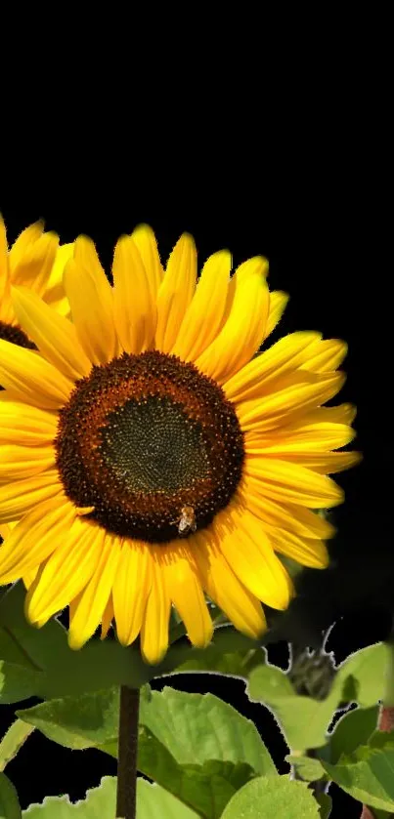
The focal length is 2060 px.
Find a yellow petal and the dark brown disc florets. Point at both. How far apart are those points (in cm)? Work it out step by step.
Yellow petal: pixel (240, 324), depth ≈ 92.5 cm
Dark brown disc florets: pixel (149, 446), depth ≈ 94.0 cm
Gap across the image ≈ 6.9 cm
Depth gap = 94.0 − 92.5 = 1.5 cm
Distance = √(gap across the image² + depth gap²) = √(6.9² + 1.5²) = 7.1 cm
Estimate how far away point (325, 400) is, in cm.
92.9
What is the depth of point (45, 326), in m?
0.916
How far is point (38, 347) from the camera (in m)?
0.918
